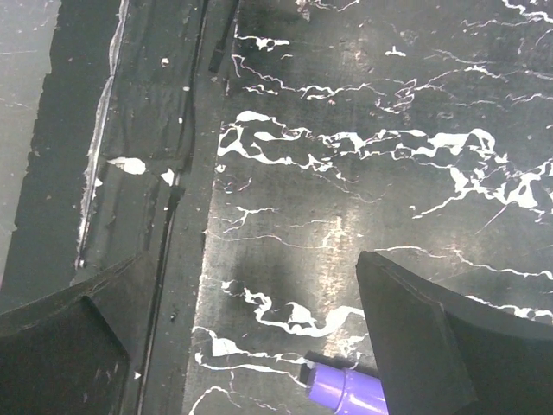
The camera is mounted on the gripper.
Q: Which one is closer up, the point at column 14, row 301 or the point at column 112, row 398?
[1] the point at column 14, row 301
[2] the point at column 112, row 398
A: [2] the point at column 112, row 398
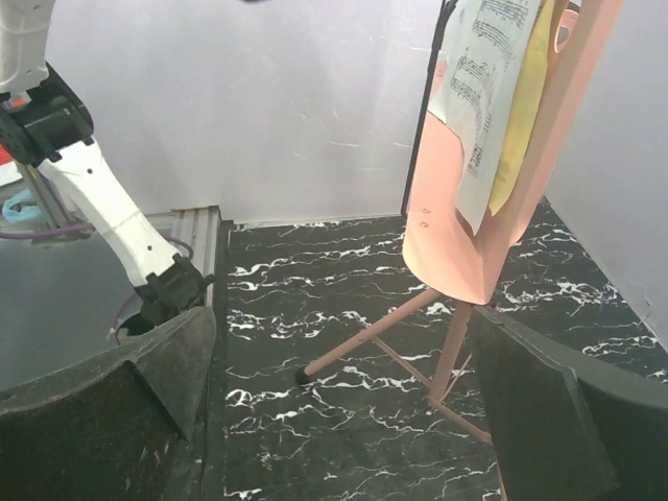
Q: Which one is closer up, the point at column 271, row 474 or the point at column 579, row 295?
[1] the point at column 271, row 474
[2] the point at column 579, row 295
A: [1] the point at column 271, row 474
